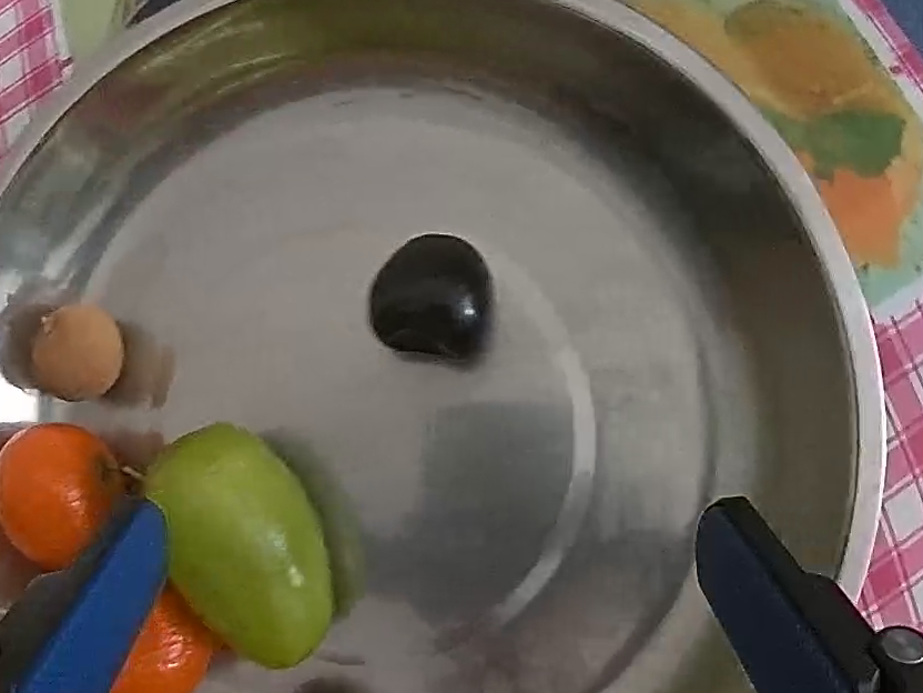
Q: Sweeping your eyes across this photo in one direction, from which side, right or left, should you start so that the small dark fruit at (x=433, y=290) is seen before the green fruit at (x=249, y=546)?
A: Right.
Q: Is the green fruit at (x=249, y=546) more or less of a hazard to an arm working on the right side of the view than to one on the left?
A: Less.
